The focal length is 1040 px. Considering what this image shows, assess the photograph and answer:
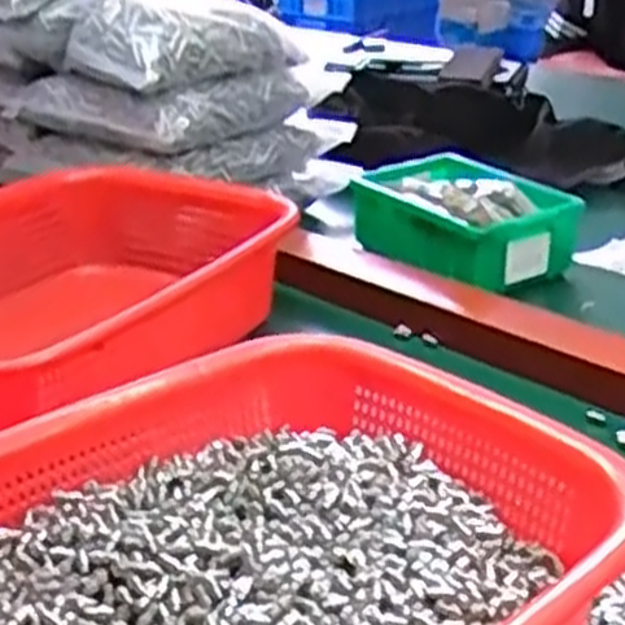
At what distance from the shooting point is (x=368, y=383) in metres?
0.454

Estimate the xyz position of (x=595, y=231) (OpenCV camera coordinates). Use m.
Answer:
(0.242, -0.069, 0.901)

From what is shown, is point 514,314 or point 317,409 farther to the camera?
point 514,314

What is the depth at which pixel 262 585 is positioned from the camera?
36.4 centimetres

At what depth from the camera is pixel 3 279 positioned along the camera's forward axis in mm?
690

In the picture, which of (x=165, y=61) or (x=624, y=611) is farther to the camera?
(x=165, y=61)

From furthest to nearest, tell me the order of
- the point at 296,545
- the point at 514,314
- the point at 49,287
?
the point at 49,287
the point at 514,314
the point at 296,545

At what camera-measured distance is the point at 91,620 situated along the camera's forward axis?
0.351 m

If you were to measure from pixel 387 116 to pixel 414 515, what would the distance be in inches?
26.65

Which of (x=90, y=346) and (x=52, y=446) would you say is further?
(x=90, y=346)

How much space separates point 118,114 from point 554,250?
33.6 cm

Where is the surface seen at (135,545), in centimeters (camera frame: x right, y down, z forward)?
(-6.6, 8.7, 38.0)

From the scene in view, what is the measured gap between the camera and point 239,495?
0.422 metres

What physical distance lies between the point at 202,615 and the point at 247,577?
0.073ft

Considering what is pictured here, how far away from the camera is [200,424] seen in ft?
1.494

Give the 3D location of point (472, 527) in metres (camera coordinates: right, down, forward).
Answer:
(0.062, 0.083, 0.400)

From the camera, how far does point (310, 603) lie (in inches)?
13.87

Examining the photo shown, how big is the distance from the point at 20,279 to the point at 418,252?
28.7 centimetres

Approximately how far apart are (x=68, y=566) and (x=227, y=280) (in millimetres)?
248

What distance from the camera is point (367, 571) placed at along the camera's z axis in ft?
1.203

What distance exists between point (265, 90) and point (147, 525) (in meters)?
0.481

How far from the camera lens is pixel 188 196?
0.761 m

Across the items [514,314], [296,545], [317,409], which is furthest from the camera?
[514,314]
